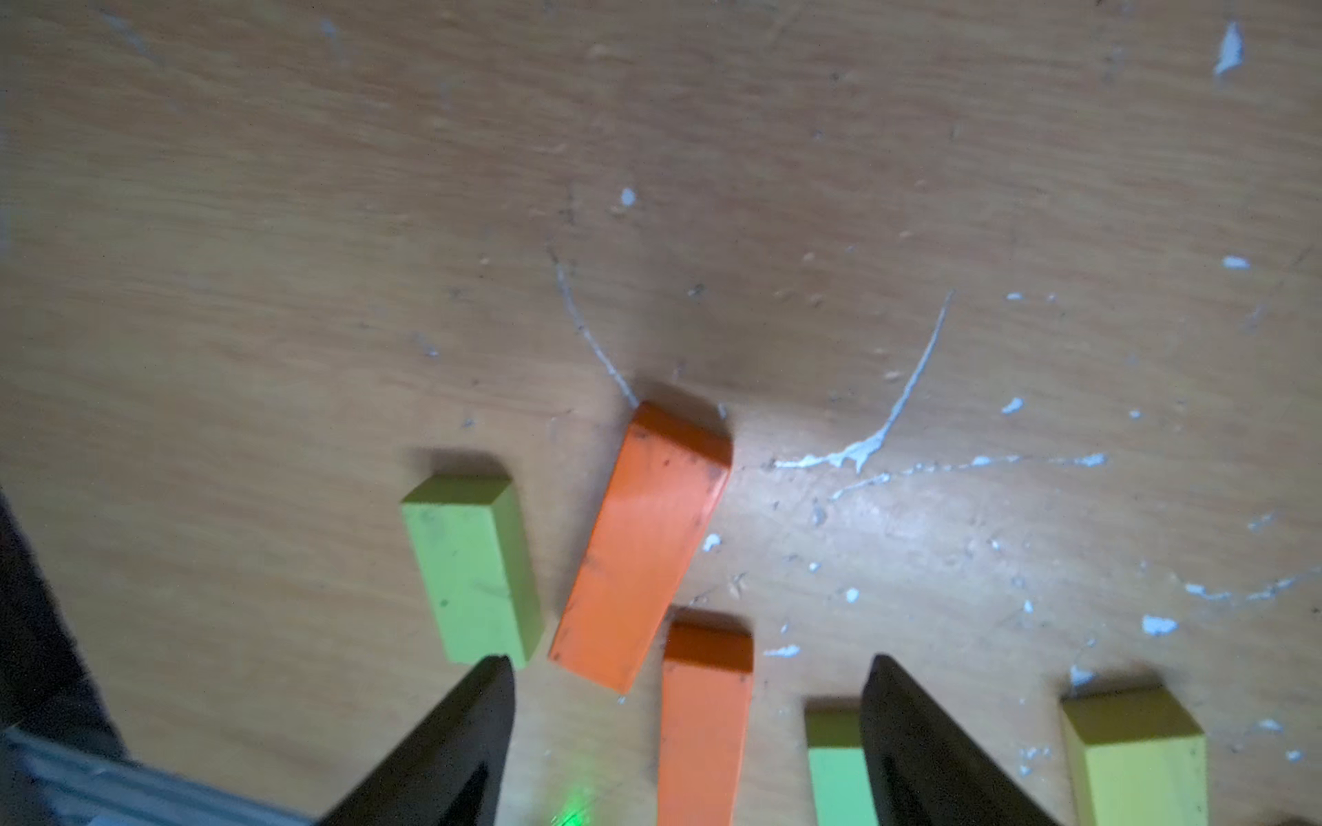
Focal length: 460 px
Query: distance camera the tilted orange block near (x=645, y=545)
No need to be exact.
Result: 13 cm
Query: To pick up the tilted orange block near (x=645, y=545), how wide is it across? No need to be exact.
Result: 3 cm
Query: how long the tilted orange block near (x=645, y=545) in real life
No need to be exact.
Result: 9 cm
